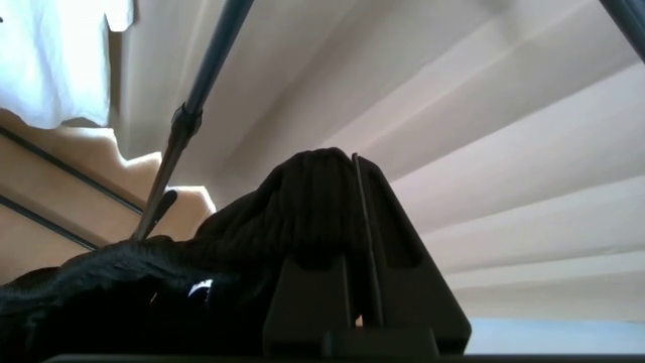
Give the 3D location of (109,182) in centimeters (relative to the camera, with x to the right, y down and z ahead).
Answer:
(-67.6, 0.7, 103.7)

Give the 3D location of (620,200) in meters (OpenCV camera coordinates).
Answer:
(0.472, 0.032, 0.504)

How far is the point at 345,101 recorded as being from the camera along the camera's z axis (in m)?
0.57

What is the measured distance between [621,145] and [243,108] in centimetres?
65.9

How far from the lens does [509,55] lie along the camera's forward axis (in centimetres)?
40.6

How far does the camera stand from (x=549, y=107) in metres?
0.43

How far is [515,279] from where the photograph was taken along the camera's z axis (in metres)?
0.80

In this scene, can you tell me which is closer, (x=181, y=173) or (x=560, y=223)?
(x=560, y=223)

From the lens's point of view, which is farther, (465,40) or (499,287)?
(499,287)

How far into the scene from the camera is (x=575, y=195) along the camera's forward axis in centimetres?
53.1

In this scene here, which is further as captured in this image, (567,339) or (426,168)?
(567,339)

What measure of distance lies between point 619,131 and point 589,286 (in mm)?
440

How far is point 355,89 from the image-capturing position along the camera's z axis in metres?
0.55

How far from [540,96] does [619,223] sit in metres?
0.30

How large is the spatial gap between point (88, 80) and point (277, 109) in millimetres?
385

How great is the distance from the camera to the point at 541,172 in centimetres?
52.3

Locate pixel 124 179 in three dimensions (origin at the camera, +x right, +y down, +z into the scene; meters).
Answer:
(-0.643, 0.000, 1.065)

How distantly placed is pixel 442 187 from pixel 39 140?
3.728 ft

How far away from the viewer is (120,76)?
0.68m

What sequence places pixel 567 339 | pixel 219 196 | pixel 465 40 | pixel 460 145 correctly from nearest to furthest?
1. pixel 465 40
2. pixel 460 145
3. pixel 567 339
4. pixel 219 196

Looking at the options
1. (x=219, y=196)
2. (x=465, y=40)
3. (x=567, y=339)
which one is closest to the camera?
(x=465, y=40)

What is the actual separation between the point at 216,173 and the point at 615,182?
98.8 cm

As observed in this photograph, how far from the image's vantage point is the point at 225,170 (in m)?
1.03
